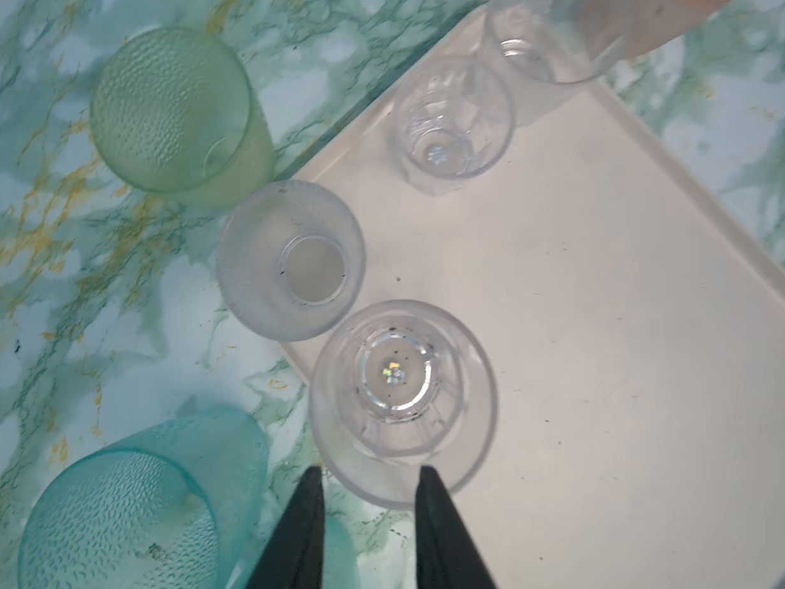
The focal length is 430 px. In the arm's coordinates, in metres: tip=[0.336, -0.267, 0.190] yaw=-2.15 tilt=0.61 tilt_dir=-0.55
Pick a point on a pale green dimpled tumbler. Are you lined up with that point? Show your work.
Pale green dimpled tumbler: pixel (183, 141)
Spot straight below the gripper: (369, 370)
Error right in the image ~ -0.086 m
Error up in the image ~ 0.111 m
Image right, in the arm's axes = (cos(yaw), sin(yaw)) = (cos(-2.15), sin(-2.15)) = (-0.547, -0.837)
Image up, in the arm's axes = (-sin(yaw), cos(yaw)) = (0.837, -0.547)
Move = error right * image right + error up * image up = -0.086 * (-0.547, -0.837) + 0.111 * (0.837, -0.547) = (0.140, 0.011) m
Target = tip + move = (0.336, -0.267) + (0.140, 0.011) = (0.476, -0.256) m
Length of the move = sqrt(0.140**2 + 0.011**2) = 0.140 m
Lined up (within 0.02 m)? 0.140 >= 0.02, so no
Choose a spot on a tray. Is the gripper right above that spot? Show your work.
Tray: pixel (706, 442)
Spot straight below the gripper: (369, 370)
Error right in the image ~ 0.211 m
Error up in the image ~ -0.043 m
Image right, in the arm's axes = (cos(yaw), sin(yaw)) = (cos(-2.15), sin(-2.15)) = (-0.547, -0.837)
Image up, in the arm's axes = (-sin(yaw), cos(yaw)) = (0.837, -0.547)
Move = error right * image right + error up * image up = 0.211 * (-0.547, -0.837) + (-0.043) * (0.837, -0.547) = (-0.151, -0.153) m
Target = tip + move = (0.336, -0.267) + (-0.151, -0.153) = (0.185, -0.420) m
Length of the move = sqrt((-0.151)**2 + (-0.153)**2) = 0.215 m
Lined up (within 0.02 m)? 0.215 >= 0.02, so no
